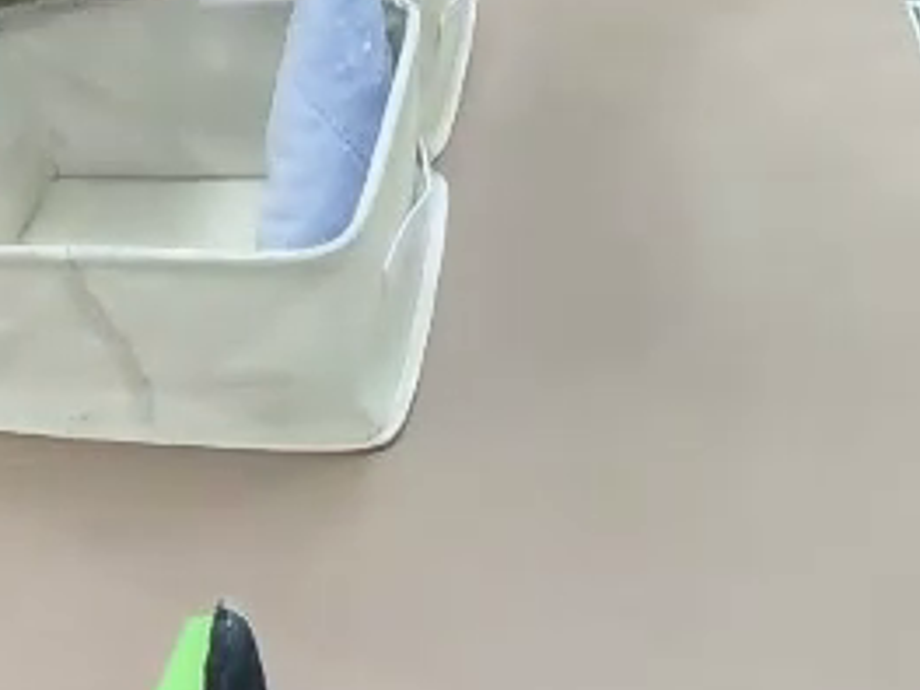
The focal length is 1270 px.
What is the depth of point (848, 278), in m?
0.710
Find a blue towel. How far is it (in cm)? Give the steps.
Position in the image: (334, 78)
Opposite edges: (277, 77), (387, 99)
Apparent size = √((387 - 277)² + (99 - 77)²) = 112 px
True size ≈ 5.8 cm
Depth = focal length · true size / apparent size = 1270 · 5.8 / 112 = 65.8 cm
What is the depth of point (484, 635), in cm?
56.7
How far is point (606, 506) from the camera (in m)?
0.613
